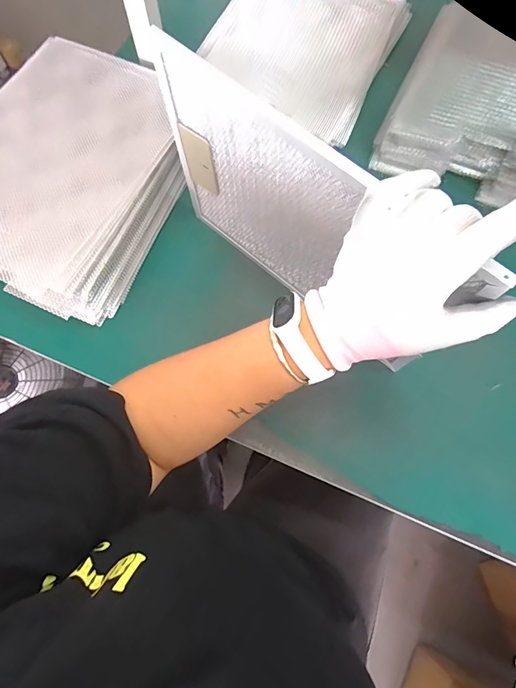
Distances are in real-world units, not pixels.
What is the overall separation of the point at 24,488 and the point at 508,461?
59.2 centimetres

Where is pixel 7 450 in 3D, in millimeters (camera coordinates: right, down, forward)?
(-168, 71, 275)

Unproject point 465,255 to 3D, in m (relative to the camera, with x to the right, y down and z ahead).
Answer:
(0.124, -0.053, 0.237)

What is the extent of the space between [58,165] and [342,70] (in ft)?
1.488

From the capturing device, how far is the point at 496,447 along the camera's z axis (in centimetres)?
58.7

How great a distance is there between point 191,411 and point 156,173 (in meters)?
0.326

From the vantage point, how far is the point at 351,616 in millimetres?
519

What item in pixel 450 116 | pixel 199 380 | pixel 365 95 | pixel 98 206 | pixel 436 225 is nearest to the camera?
pixel 436 225

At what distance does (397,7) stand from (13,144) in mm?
650

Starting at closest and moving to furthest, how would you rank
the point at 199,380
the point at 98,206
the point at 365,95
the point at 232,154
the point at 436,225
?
1. the point at 436,225
2. the point at 199,380
3. the point at 232,154
4. the point at 98,206
5. the point at 365,95

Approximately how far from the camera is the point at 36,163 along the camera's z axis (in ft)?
1.626

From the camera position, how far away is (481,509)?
0.566 metres

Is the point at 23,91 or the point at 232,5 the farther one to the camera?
the point at 232,5

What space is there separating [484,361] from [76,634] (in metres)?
0.627

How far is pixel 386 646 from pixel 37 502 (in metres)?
1.110

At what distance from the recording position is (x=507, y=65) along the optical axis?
553 millimetres

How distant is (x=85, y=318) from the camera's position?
1.583ft

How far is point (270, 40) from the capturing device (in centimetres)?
62.7

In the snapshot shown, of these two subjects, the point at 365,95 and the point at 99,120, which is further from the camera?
the point at 365,95

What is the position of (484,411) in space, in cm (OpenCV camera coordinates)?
(34.5, 10.2, 61.5)

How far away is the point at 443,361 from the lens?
67.7 cm

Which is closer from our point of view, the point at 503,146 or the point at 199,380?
the point at 199,380

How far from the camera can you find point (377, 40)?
0.632 m
